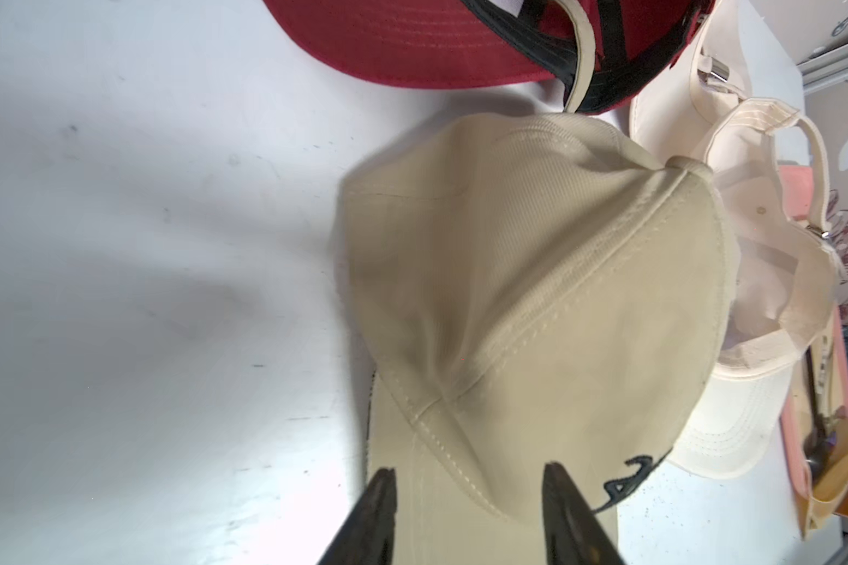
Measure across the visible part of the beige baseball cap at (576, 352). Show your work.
Actual size ~ 13.7 cm
Endpoints: (376, 373), (722, 338)
Size in pixels = sqrt((722 - 376)**2 + (373 - 338)**2) = 348 px
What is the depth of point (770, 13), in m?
0.590
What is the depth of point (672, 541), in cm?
28.4
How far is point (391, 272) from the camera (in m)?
0.160
